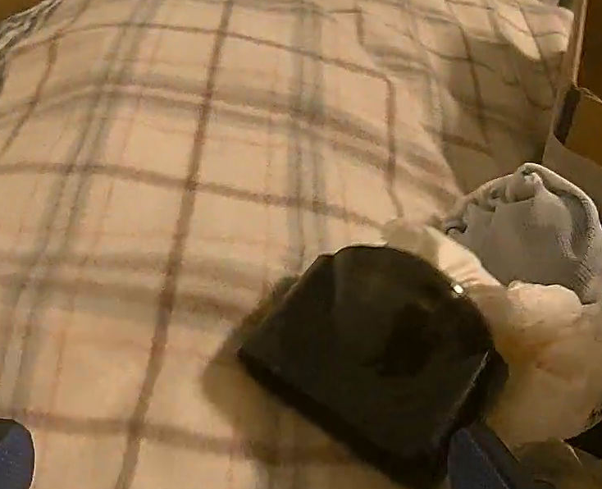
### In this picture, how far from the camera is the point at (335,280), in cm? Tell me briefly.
Estimated at 15.1 cm.

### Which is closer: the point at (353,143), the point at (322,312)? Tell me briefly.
The point at (322,312) is closest.

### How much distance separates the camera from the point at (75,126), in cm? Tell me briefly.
The depth is 20.6 cm.

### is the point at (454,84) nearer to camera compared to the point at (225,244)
No.

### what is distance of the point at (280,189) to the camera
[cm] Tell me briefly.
Somewhere near 20.8 cm.

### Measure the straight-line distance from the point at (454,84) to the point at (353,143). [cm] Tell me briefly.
My estimate is 13.6 cm.

